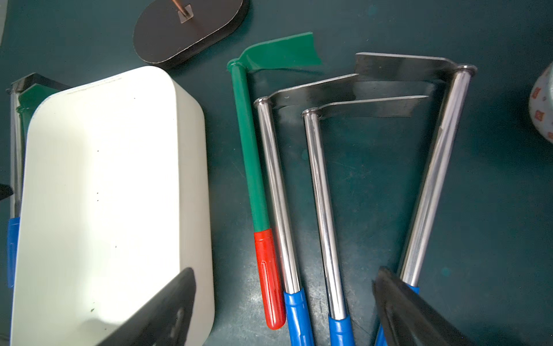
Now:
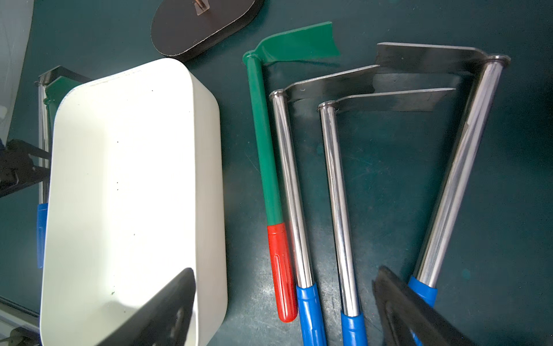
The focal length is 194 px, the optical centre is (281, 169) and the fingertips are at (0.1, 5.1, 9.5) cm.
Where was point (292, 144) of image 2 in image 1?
[277, 150]
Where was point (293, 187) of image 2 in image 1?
[279, 193]
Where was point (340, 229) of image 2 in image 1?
[326, 232]
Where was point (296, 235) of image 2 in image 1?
[283, 241]
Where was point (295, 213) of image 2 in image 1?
[281, 219]
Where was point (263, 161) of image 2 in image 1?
[249, 167]
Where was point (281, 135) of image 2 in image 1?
[267, 141]
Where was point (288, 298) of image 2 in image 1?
[276, 305]
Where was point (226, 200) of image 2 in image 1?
[212, 207]
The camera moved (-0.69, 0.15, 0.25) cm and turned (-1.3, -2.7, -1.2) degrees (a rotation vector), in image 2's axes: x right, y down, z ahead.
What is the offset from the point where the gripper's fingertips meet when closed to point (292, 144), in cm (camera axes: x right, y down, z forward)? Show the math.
Same point in image 1: (277, 150)
Lens distortion: small
With the camera's turn undone = (277, 150) rotated by (1.3, 2.7, 1.2) degrees = (287, 146)
Parallax in x = 287 - 292 = -5 px, too small to triangulate
Depth ≈ 26.1 cm
Right of the camera ≈ 1.5 cm
Down from the camera ≈ -3.1 cm
From the fingertips = (right, down, depth) - fingertips = (1.5, -3.1, 26.1) - (0.1, 5.1, 9.5) = (1.4, -8.2, 16.6) cm
Between the fingers? no
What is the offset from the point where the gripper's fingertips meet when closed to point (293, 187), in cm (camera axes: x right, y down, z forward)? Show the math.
Same point in image 1: (279, 193)
Lens distortion: small
With the camera's turn undone = (279, 193) rotated by (1.3, 2.7, 1.2) degrees = (288, 189)
Parallax in x = 288 - 293 = -5 px, too small to triangulate
Depth ≈ 25.0 cm
Right of the camera = (x - centre x) · depth / focal length = (293 - 281) · 25.0 / 194 = 1.5 cm
Down from the camera = (y - centre y) · depth / focal length = (187 - 169) · 25.0 / 194 = 2.3 cm
From the fingertips = (right, down, depth) - fingertips = (1.5, 2.3, 25.0) - (0.1, 5.1, 9.5) = (1.4, -2.8, 15.5) cm
Between the fingers? no
